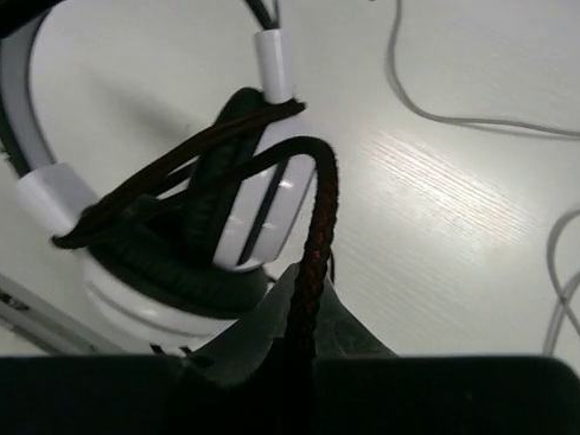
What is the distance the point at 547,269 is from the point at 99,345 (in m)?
0.390

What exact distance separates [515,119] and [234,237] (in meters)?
0.315

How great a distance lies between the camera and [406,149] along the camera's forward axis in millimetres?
411

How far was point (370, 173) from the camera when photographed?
41.0 cm

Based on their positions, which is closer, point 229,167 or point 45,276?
point 229,167

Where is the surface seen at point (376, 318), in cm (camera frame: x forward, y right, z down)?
(39.7, 7.4, 8.6)

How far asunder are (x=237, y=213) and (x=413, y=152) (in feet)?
0.791

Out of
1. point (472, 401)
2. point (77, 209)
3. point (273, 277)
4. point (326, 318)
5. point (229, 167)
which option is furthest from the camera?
point (273, 277)

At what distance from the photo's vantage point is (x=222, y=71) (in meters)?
0.421

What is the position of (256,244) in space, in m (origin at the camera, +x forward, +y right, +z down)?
(0.230, -0.016, 0.013)

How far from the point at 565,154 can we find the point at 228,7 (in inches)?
13.18

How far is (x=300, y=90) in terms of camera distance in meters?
0.418

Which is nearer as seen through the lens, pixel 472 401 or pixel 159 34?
pixel 472 401

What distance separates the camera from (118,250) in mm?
219

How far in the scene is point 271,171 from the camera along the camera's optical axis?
0.215 m

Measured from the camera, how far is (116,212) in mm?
223

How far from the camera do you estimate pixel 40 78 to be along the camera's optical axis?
42.2cm

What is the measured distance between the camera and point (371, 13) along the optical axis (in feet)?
1.390

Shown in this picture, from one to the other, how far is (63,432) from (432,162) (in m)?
0.408

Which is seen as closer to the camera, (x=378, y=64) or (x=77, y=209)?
(x=77, y=209)

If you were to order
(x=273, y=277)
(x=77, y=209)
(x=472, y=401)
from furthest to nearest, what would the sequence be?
(x=273, y=277) → (x=77, y=209) → (x=472, y=401)

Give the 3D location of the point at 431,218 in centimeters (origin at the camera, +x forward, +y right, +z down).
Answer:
(40.5, 12.4, 0.1)

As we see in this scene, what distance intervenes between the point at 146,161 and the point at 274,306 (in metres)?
0.338
